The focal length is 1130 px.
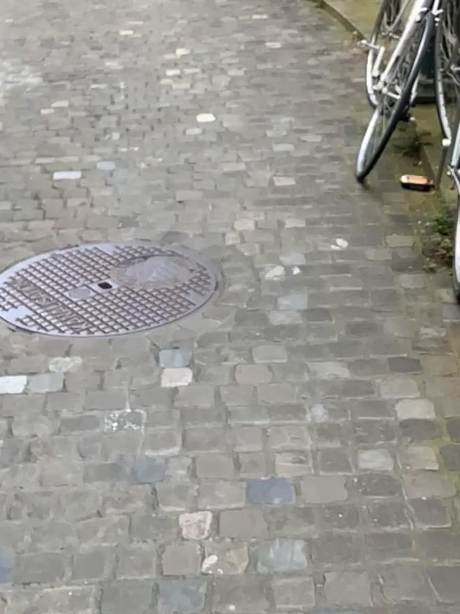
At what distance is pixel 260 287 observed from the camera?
11.1ft

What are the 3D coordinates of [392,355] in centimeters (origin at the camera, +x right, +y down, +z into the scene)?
(42, 12, 298)

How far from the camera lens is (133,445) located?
8.61ft

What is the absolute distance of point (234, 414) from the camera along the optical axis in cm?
274

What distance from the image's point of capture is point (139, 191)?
4173mm

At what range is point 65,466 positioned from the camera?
2553 mm

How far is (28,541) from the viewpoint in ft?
7.62

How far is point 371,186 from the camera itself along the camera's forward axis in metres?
4.15

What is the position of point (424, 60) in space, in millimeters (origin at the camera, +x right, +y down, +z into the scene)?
(715, -900, 4072)

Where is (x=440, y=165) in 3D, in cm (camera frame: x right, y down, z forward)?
(78, -52, 416)

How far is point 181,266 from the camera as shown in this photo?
3547 mm

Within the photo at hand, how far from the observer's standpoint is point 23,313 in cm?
326
